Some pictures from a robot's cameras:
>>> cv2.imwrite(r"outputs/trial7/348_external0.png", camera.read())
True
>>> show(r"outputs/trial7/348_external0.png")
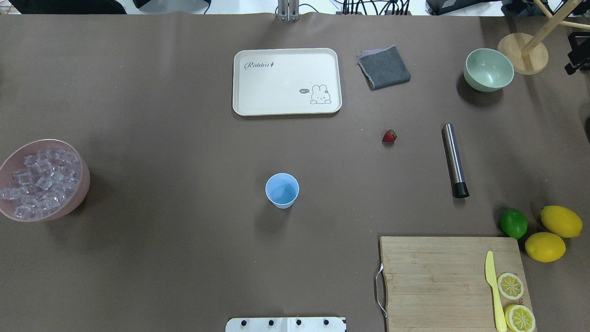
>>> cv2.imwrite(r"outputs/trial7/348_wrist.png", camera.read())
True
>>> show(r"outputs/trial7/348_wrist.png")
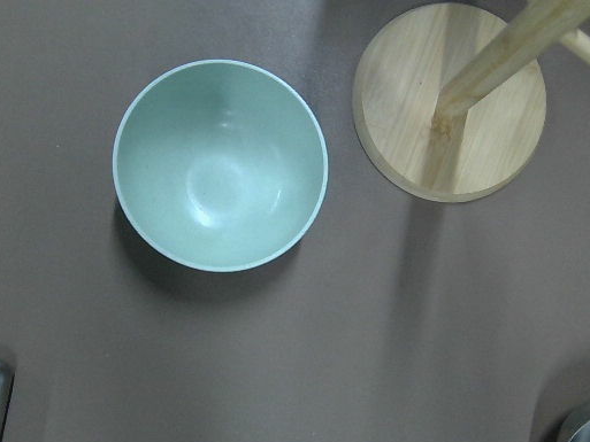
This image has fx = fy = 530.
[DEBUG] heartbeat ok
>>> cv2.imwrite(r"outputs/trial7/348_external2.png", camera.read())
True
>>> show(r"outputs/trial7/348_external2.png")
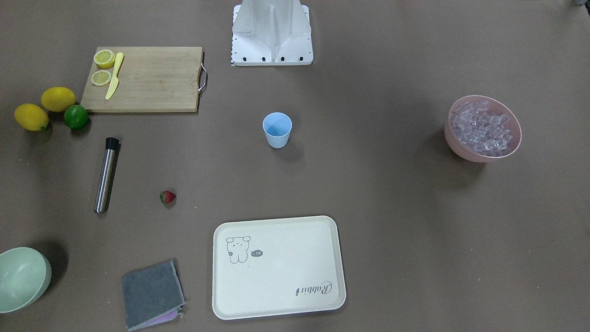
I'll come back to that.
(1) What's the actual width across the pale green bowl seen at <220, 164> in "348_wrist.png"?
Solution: 13.4 centimeters.
